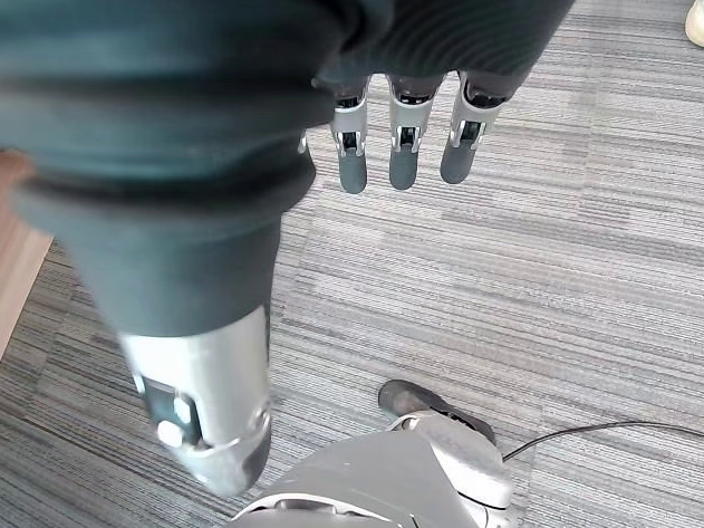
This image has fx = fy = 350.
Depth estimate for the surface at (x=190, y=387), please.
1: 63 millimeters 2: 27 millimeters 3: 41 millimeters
1: 63 millimeters
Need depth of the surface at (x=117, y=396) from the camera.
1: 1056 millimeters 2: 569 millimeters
2: 569 millimeters
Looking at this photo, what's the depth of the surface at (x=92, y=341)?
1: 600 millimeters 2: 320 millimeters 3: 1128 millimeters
1: 600 millimeters
